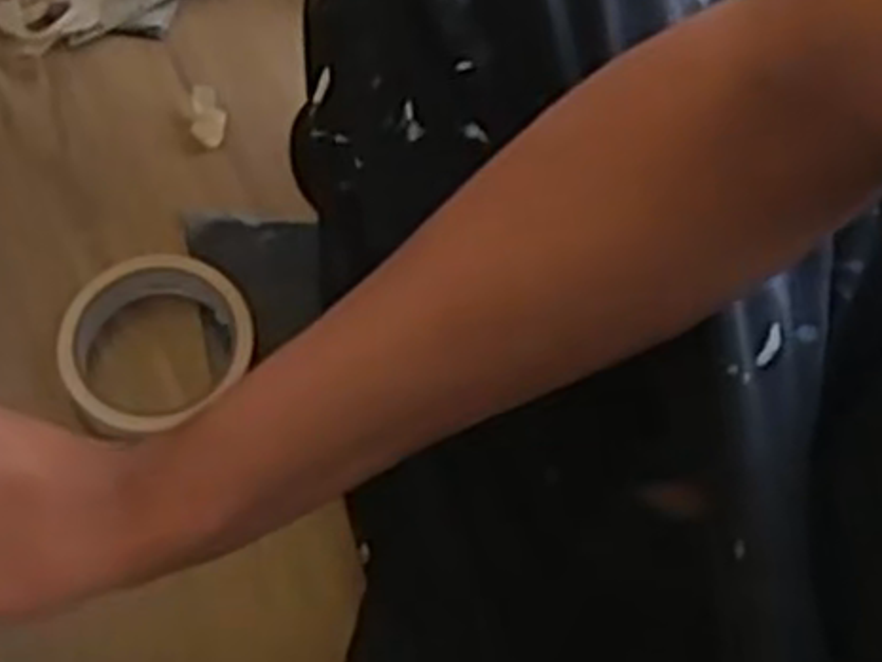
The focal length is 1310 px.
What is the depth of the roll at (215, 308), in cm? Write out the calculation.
Edge pixels: (54, 347), (253, 347)
Actual size: about 10.0 cm
Apparent size = 253 - 54 = 199 px
Distance from the camera = focal length * actual size / apparent size = 1310 * 10.0 / 199 = 65.8 cm
